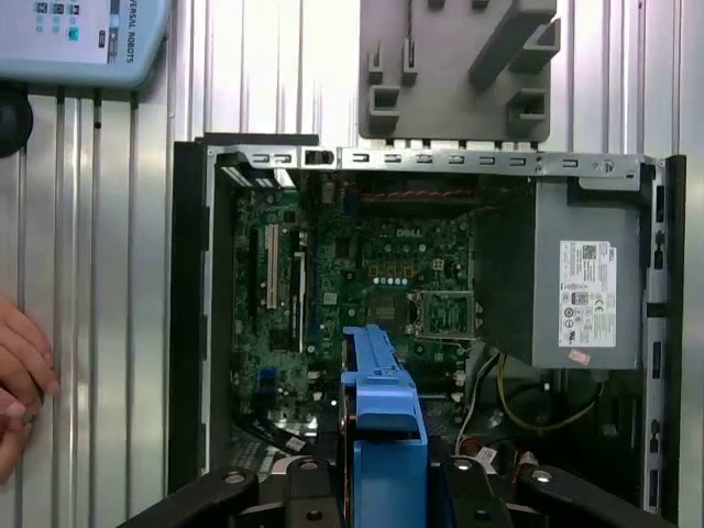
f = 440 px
[INFO] nearer to lens (point (x=483, y=483) / point (x=265, y=271)): point (x=483, y=483)
[INFO] point (x=387, y=496) depth (mm): 123
[INFO] point (x=24, y=146) depth (from camera) (mm): 475
[INFO] depth of point (x=333, y=41) (mm): 478
[INFO] depth at point (x=626, y=271) (mm): 319
